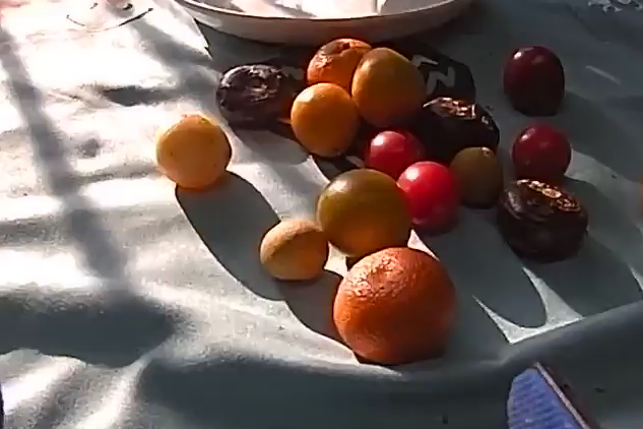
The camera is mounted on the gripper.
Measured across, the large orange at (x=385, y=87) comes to 4 cm.
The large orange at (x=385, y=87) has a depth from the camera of 30 cm.
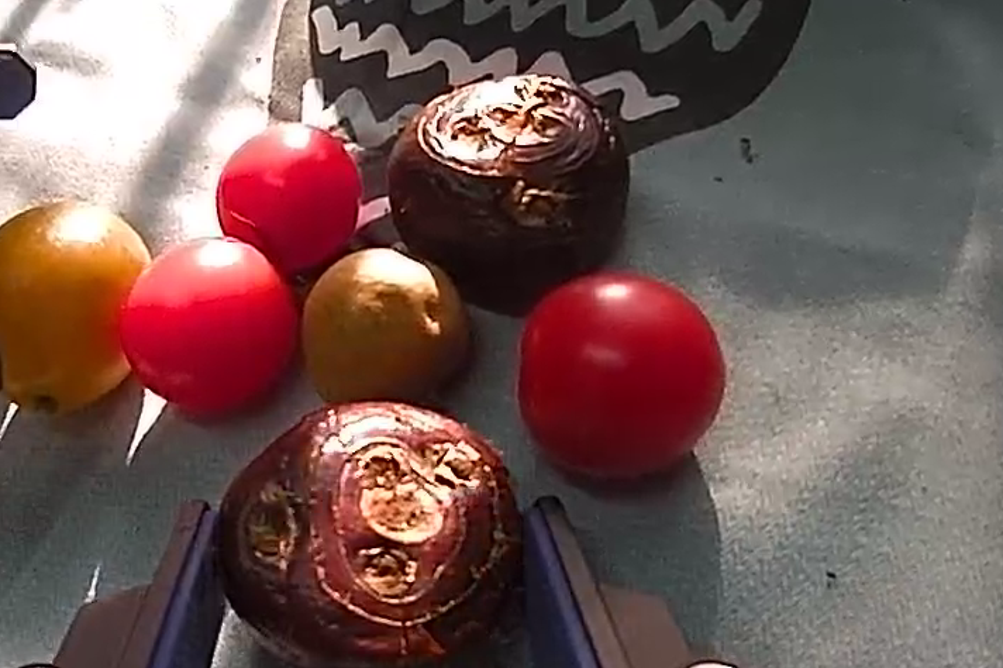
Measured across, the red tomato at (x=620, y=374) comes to 3 cm.
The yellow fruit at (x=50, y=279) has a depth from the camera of 15 cm.
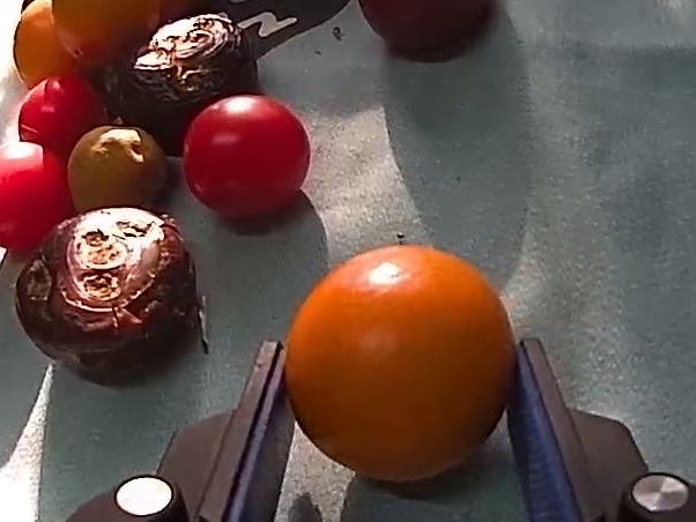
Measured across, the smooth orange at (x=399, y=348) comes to 4 cm.
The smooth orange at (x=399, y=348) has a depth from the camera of 10 cm.
